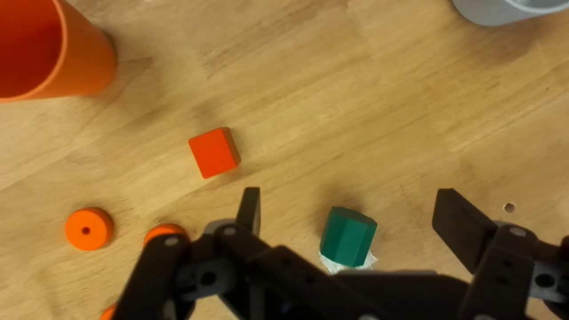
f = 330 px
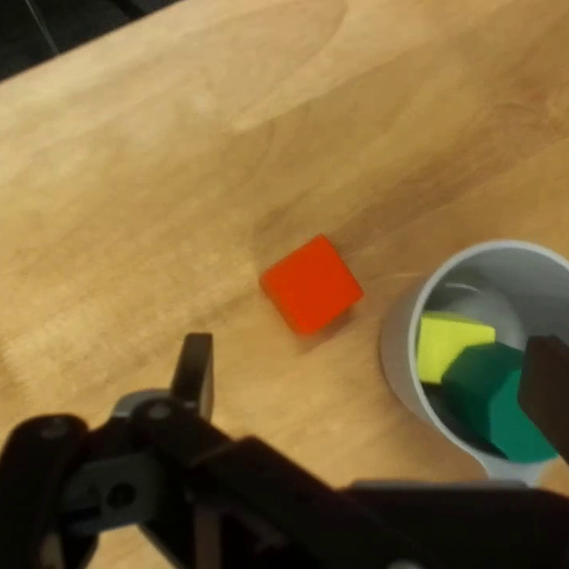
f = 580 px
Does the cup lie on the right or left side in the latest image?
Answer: right
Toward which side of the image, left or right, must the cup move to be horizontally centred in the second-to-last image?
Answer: right
